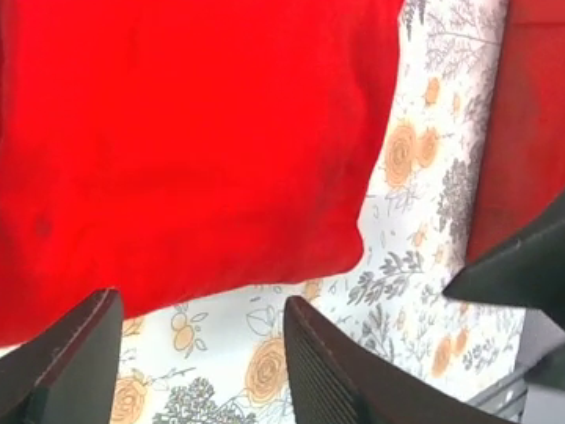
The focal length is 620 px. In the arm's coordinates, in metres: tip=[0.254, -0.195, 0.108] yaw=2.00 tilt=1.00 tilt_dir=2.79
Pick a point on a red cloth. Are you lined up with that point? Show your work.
Red cloth: pixel (164, 24)
Going straight down, the gripper lands at: (44, 257)
Gap right in the picture ≈ 0.056 m
Gap up in the picture ≈ 0.074 m
Picture right, in the arm's axes = (cos(yaw), sin(yaw)) = (cos(2.00), sin(2.00)) = (-0.416, 0.909)
Picture up, in the arm's axes = (-sin(yaw), cos(yaw)) = (-0.909, -0.416)
Move = gap right · picture right + gap up · picture up = 0.056 · (-0.416, 0.909) + 0.074 · (-0.909, -0.416) = (-0.091, 0.020) m
Target = tip + move = (0.254, -0.195) + (-0.091, 0.020) = (0.163, -0.175) m
Length of the move = √((-0.091)² + 0.020²) = 0.093 m
Lined up (within 0.02 m)? 0.093 ≥ 0.02, so no
